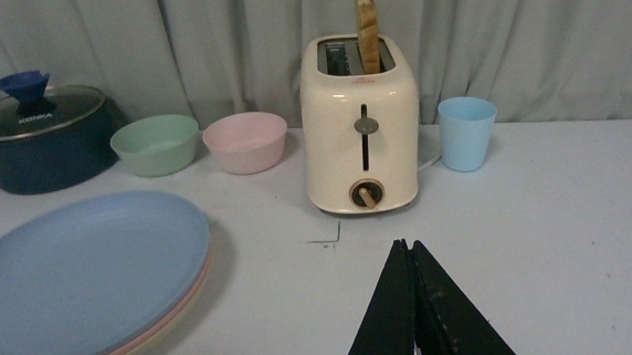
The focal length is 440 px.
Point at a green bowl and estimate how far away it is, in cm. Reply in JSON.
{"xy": [158, 138], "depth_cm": 67.5}
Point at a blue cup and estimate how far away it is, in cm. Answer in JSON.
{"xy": [462, 138], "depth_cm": 57.6}
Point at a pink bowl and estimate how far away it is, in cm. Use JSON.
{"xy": [229, 136], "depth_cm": 66.7}
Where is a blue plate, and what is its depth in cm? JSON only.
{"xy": [96, 269], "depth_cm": 44.7}
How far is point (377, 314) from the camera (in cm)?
7.5
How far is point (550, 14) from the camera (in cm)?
61.7
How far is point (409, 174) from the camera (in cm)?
50.1
